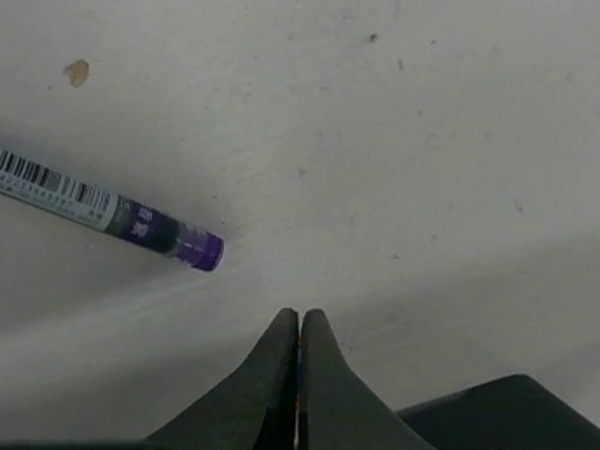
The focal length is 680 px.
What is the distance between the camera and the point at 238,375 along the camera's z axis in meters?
0.103

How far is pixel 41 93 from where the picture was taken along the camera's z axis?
0.147 meters

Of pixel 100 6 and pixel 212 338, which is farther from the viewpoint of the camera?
pixel 212 338

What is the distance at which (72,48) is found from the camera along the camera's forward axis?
0.146 metres

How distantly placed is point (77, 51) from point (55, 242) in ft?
0.143

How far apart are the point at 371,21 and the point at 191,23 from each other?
0.146ft

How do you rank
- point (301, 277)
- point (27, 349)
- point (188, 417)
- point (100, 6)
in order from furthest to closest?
point (301, 277), point (27, 349), point (100, 6), point (188, 417)

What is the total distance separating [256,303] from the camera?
18.4cm

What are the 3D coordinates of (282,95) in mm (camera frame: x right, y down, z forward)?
(-4, -31, 166)

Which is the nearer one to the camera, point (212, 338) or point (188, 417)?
point (188, 417)

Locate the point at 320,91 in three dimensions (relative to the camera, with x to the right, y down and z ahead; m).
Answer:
(0.005, -0.033, 0.169)

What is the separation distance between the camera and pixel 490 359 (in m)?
0.223

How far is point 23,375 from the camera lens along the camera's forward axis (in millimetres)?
168

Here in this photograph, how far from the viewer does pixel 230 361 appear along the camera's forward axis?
18.7 centimetres

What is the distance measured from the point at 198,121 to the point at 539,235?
0.377 feet

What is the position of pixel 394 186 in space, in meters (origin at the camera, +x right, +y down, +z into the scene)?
(0.026, -0.010, 0.186)

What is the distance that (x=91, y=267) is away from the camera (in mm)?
164

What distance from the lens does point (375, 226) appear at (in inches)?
7.43

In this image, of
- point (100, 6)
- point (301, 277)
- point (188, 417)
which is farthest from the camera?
point (301, 277)

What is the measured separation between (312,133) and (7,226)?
0.243 feet

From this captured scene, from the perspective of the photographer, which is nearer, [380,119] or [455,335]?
[380,119]

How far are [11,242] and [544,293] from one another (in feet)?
0.528

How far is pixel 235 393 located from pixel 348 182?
0.094m
